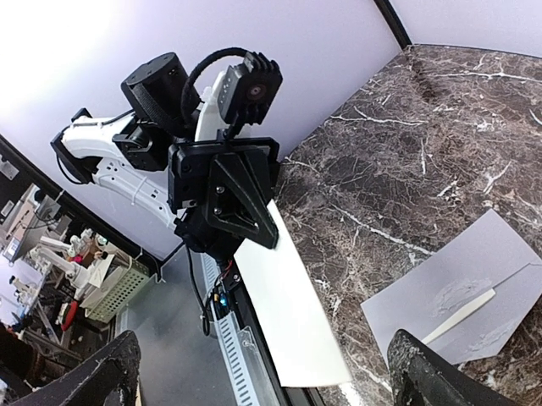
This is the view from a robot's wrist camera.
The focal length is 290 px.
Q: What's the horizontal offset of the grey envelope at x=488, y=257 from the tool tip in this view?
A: It comes to 266mm right.
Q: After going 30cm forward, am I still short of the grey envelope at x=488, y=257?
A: No
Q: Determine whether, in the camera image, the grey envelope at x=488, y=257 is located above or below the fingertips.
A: In the camera image, the grey envelope at x=488, y=257 is above the fingertips.
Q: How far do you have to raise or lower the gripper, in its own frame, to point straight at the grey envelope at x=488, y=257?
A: You'd move 86mm down.
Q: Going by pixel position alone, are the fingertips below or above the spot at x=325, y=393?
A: The fingertips appear above the spot at x=325, y=393 in the photo.
